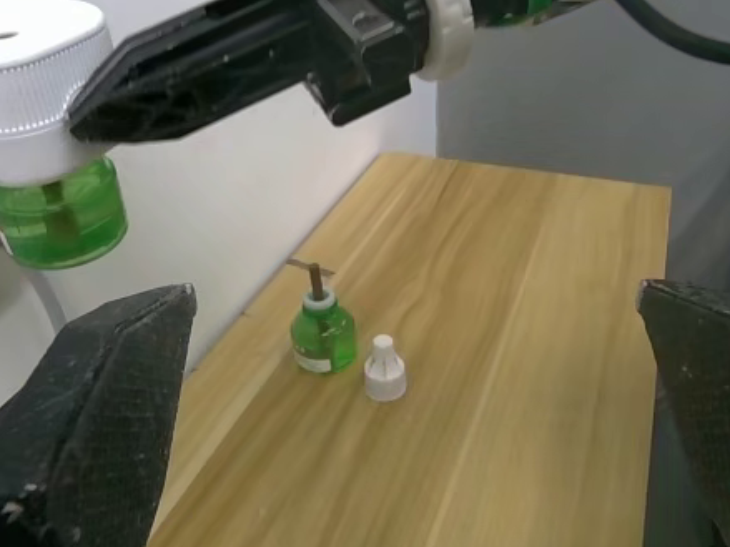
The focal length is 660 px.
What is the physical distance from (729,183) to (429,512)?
2.694ft

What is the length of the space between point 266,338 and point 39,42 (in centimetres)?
32.0

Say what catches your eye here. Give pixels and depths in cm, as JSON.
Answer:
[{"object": "small white cap", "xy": [386, 374], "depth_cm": 40.8}, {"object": "green liquid bottle", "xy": [55, 216], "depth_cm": 20.0}, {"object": "mosquito repellent heater", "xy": [0, 62], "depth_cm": 16.5}]

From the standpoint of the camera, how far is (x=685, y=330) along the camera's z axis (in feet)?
0.296

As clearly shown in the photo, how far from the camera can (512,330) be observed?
0.461 metres

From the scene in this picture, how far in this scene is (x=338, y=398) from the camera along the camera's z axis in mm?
421

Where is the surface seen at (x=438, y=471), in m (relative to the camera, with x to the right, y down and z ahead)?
(0.040, 0.108, 0.369)

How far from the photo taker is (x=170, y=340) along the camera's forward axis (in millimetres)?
91

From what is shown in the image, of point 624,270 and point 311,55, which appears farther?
point 624,270

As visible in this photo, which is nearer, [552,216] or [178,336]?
[178,336]

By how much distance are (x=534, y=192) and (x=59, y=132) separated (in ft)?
1.652

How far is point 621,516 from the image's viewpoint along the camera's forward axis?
1.106 ft

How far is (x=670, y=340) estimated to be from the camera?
9.5cm

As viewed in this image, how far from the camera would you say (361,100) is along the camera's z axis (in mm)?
190

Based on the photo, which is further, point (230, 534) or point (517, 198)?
point (517, 198)

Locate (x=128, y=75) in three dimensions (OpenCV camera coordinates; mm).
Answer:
(-62, -52, 171)

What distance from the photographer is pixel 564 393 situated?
40.8 centimetres

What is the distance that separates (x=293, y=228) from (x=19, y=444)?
19.68 inches
